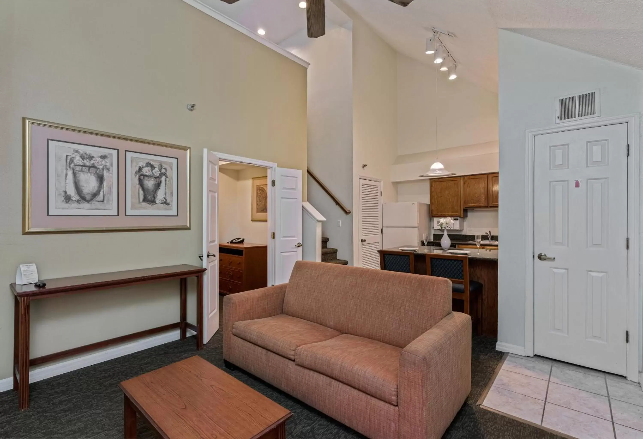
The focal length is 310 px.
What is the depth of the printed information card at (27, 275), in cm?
242.2
